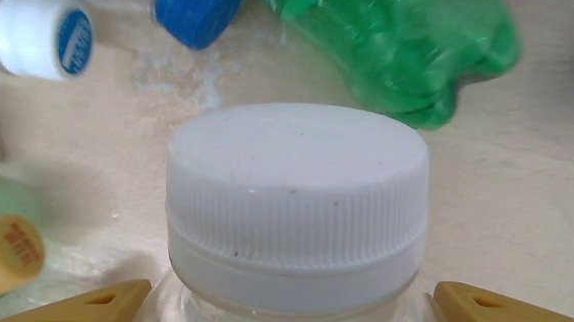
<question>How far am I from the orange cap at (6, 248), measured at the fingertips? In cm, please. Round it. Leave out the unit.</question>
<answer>13</answer>
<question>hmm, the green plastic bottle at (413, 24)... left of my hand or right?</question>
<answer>right</answer>
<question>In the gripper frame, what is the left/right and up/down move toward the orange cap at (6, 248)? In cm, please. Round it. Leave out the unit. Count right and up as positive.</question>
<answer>(-11, -3)</answer>
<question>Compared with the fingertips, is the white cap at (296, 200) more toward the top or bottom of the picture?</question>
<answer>top</answer>
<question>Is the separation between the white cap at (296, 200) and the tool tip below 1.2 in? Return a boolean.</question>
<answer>false</answer>
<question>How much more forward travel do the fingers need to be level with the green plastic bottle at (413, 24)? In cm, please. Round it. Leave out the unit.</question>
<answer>7</answer>
